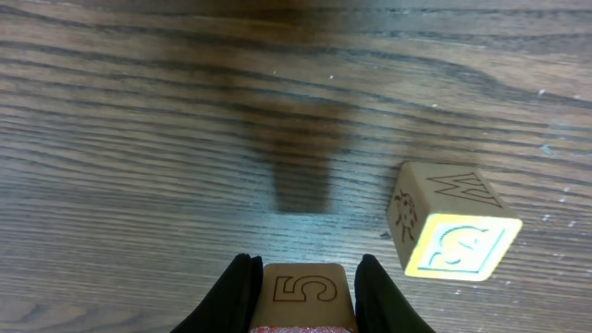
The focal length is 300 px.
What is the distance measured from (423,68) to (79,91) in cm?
12.0

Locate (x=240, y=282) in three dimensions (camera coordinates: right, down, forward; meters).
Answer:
(-0.014, 0.029, 0.075)

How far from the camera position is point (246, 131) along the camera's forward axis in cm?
11.3

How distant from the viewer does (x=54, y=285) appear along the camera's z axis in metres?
0.167

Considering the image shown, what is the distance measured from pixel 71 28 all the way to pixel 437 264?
0.144m

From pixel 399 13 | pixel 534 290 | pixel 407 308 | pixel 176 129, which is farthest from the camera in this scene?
pixel 534 290

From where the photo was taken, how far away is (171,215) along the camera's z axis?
13.6cm

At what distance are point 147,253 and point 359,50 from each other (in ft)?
0.449

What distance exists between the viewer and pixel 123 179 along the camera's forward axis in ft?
0.415

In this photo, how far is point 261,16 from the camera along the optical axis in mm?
92

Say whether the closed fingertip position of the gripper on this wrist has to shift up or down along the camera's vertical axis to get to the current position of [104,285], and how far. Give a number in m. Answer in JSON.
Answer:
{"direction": "down", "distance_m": 0.032}

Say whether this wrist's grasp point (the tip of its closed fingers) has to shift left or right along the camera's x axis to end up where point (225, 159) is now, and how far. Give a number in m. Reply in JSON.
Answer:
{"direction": "left", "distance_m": 0.028}

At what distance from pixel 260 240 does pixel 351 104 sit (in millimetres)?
78

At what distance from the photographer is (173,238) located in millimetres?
144

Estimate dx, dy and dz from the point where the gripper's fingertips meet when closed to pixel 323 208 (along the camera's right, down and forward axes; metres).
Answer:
(0.012, -0.016, 0.036)

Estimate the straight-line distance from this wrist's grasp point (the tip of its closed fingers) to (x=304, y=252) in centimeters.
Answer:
5.2

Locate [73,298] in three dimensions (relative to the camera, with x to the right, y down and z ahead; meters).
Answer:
(-0.130, 0.076, 0.173)

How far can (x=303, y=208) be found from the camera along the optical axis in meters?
0.132

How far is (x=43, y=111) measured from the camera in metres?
0.111

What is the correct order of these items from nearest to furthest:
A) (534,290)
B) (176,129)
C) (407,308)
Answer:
1. (407,308)
2. (176,129)
3. (534,290)

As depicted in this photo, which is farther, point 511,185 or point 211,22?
point 511,185

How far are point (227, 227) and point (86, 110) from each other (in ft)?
0.239

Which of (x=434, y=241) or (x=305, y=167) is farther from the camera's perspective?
(x=305, y=167)

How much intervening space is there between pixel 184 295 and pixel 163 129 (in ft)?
0.340

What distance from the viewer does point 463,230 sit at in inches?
3.75

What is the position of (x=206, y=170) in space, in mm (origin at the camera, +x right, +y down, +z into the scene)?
(-37, 1, 123)

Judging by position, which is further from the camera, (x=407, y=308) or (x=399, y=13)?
(x=399, y=13)
